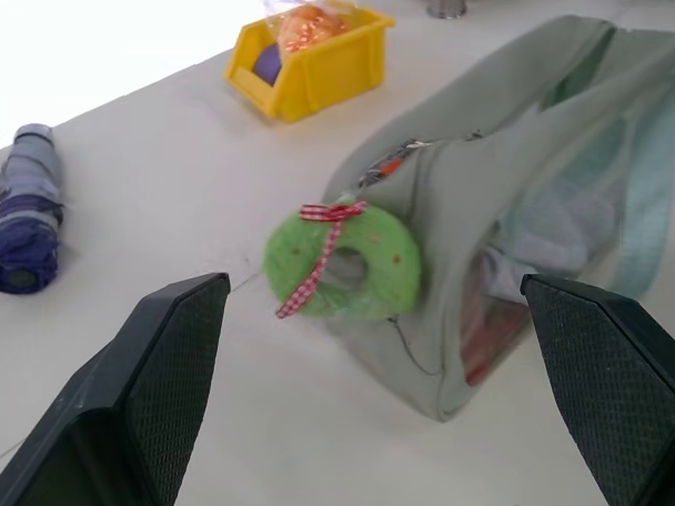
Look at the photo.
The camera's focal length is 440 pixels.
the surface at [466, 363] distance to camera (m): 0.239
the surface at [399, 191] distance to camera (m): 0.200
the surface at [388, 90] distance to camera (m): 0.536
